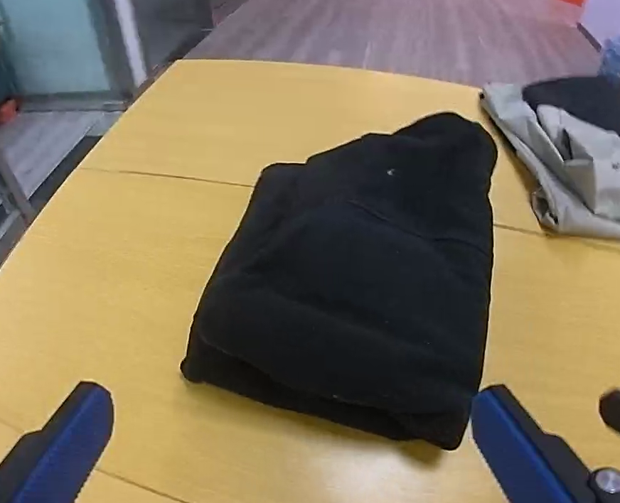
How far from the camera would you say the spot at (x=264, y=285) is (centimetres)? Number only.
37.3
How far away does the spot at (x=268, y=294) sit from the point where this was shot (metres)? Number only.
0.368
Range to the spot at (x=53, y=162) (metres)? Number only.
1.871
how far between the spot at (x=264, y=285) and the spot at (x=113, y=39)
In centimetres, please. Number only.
211.9
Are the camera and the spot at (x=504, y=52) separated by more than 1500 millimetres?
yes
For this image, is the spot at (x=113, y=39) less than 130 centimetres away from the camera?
no
